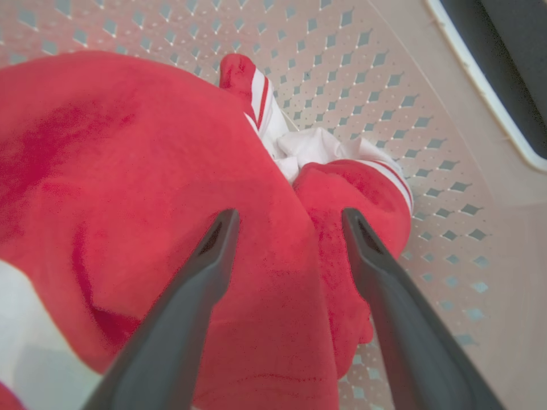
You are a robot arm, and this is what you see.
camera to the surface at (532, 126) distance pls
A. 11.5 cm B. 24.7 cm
B. 24.7 cm
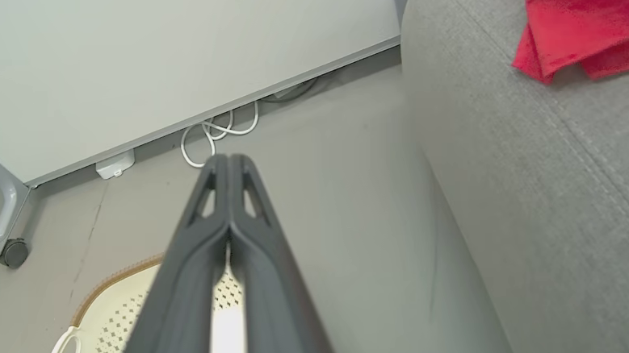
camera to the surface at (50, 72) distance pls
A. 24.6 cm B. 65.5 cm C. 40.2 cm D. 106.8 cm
B. 65.5 cm
